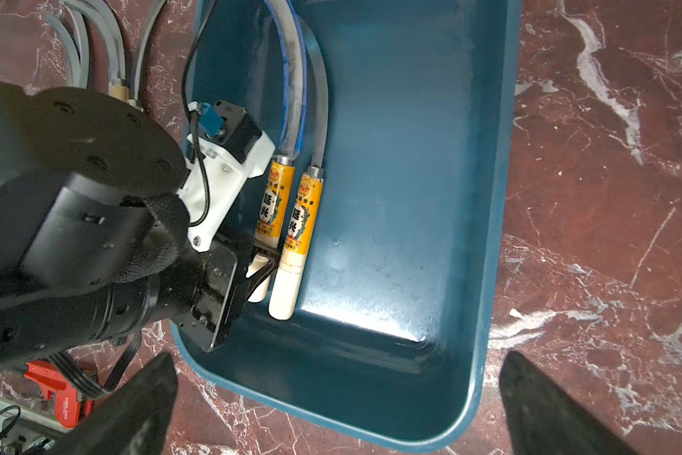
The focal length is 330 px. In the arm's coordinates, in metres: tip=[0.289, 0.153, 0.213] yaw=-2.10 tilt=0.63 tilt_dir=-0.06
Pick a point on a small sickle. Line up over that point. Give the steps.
Small sickle: pixel (275, 198)
Going straight down, the gripper lands at: (408, 266)
Gap right in the image ≈ -0.115 m
Gap up in the image ≈ 0.056 m
Image right, in the arm's axes = (cos(yaw), sin(yaw)) = (cos(-2.10), sin(-2.10)) = (-0.505, -0.863)
Image up, in the arm's axes = (-sin(yaw), cos(yaw)) = (0.863, -0.505)
Move = gap right · image right + gap up · image up = -0.115 · (-0.505, -0.863) + 0.056 · (0.863, -0.505) = (0.106, 0.071) m
Target = tip + move = (0.289, 0.153) + (0.106, 0.071) = (0.395, 0.224) m
Length of the move = √(0.106² + 0.071²) = 0.128 m
Lined up already (within 0.02 m)? 0.128 ≥ 0.02, so no
